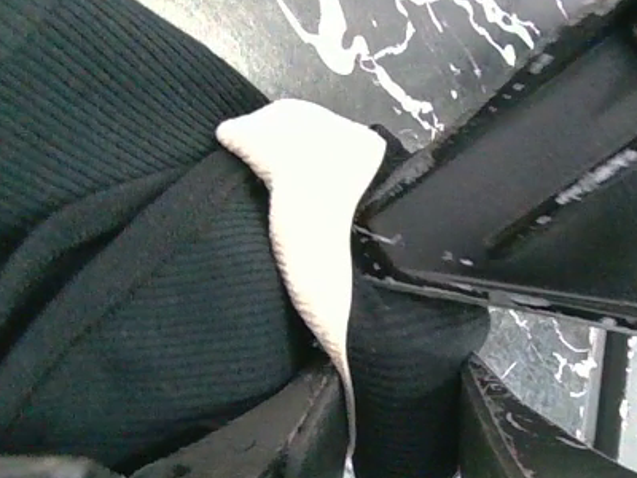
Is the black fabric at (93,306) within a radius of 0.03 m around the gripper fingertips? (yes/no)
no
